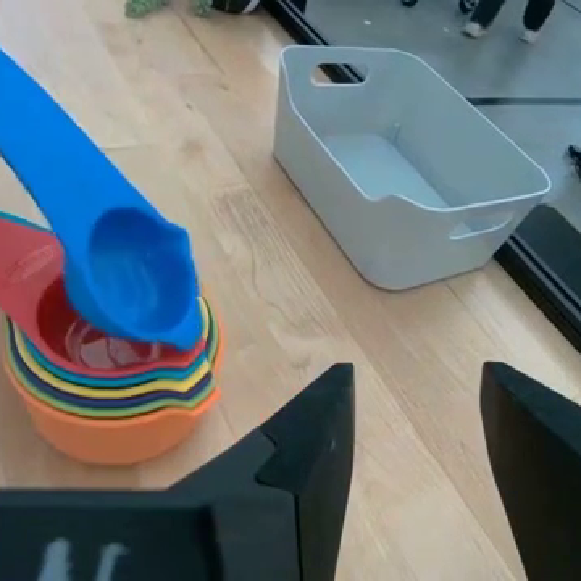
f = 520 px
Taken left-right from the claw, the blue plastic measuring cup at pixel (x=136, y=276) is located 9.8 cm to the left.
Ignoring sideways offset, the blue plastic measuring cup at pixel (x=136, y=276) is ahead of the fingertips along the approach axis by 9.3 cm.
